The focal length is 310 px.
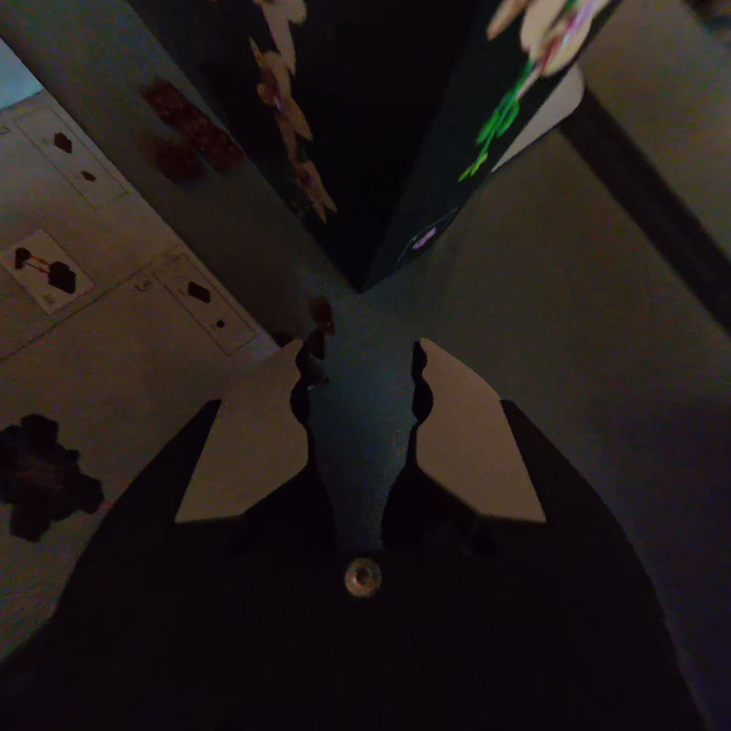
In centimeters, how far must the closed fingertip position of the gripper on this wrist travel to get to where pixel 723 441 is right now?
25.3

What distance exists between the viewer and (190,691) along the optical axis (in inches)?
1.52

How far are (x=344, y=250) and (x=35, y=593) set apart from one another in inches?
7.52

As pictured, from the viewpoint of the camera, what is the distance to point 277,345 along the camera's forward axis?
0.512 feet

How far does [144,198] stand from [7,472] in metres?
0.136

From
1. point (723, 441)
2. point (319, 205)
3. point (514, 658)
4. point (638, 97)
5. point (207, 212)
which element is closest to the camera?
point (514, 658)

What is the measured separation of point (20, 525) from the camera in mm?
125

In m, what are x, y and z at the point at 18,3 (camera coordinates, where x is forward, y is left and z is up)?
(0.155, 0.175, 0.183)

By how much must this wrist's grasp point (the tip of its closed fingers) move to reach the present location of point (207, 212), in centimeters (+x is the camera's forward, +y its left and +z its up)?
(1.6, 8.0, 6.9)

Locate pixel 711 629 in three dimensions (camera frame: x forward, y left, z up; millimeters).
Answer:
(181, -205, -156)

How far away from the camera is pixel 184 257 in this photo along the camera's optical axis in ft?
0.503

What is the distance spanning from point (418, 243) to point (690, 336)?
0.686ft

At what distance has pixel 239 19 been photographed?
9.5 centimetres

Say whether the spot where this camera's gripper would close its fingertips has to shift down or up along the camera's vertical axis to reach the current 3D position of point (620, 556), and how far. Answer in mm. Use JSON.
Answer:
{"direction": "down", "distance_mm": 45}

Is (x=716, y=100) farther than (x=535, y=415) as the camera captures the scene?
Yes

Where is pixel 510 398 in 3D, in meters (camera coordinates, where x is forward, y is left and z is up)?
(0.178, -0.084, -0.019)

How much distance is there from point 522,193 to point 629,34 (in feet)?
0.603

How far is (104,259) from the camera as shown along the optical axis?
5.75 inches

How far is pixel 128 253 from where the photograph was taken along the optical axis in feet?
0.487

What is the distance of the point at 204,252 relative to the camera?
0.510 feet

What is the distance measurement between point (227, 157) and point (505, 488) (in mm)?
197

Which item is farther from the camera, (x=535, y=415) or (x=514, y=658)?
(x=535, y=415)

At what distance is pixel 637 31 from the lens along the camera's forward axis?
24.1cm

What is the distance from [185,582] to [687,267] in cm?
32.4

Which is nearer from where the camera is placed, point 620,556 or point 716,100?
point 620,556

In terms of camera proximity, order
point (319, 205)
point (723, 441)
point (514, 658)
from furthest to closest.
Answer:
point (723, 441) > point (319, 205) > point (514, 658)

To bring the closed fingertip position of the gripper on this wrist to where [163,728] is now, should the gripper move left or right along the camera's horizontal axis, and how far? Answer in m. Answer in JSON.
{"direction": "left", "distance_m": 0.022}
